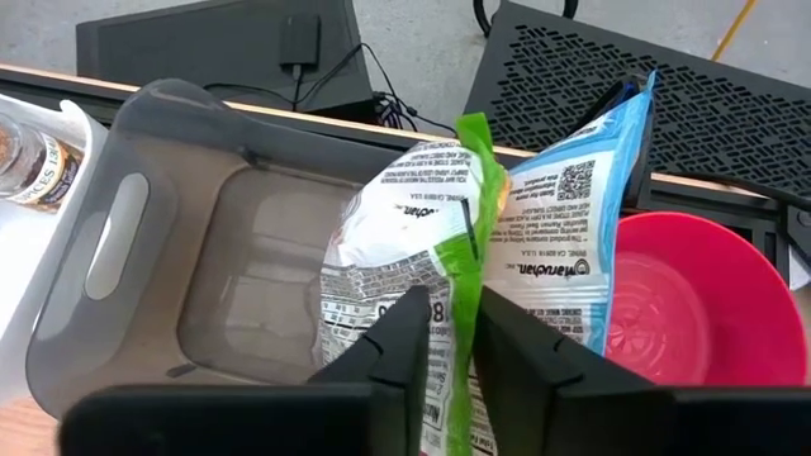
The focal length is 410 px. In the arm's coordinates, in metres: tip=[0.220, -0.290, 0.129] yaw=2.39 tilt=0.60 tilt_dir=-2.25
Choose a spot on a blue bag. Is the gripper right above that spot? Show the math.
Blue bag: pixel (570, 215)
Where the gripper would land: (447, 300)
Offset right in the picture ≈ 0.036 m
Offset up in the picture ≈ 0.024 m
Picture right, in the arm's axes = (cos(yaw), sin(yaw)) = (cos(2.39), sin(2.39)) = (-0.731, 0.683)
Picture up, in the arm's axes = (-sin(yaw), cos(yaw)) = (-0.683, -0.731)
Move = offset right * picture right + offset up * picture up = 0.036 * (-0.731, 0.683) + 0.024 * (-0.683, -0.731) = (-0.043, 0.007) m
Target = tip + move = (0.220, -0.290) + (-0.043, 0.007) = (0.177, -0.283) m
Length of the move = sqrt((-0.043)^2 + 0.007^2) = 0.044 m
Lined up (within 0.02 m)? 0.044 >= 0.02, so no
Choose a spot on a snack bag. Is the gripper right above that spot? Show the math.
Snack bag: pixel (387, 241)
Where the gripper would land: (447, 300)
Offset right in the picture ≈ -0.017 m
Offset up in the picture ≈ 0.018 m
Picture right, in the arm's axes = (cos(yaw), sin(yaw)) = (cos(2.39), sin(2.39)) = (-0.731, 0.683)
Picture up, in the arm's axes = (-sin(yaw), cos(yaw)) = (-0.683, -0.731)
Move = offset right * picture right + offset up * picture up = -0.017 * (-0.731, 0.683) + 0.018 * (-0.683, -0.731) = (0.000, -0.025) m
Target = tip + move = (0.220, -0.290) + (0.000, -0.025) = (0.220, -0.315) m
Length of the move = sqrt(0.000^2 + (-0.025)^2) = 0.025 m
Lined up (within 0.02 m)? 0.025 >= 0.02, so no
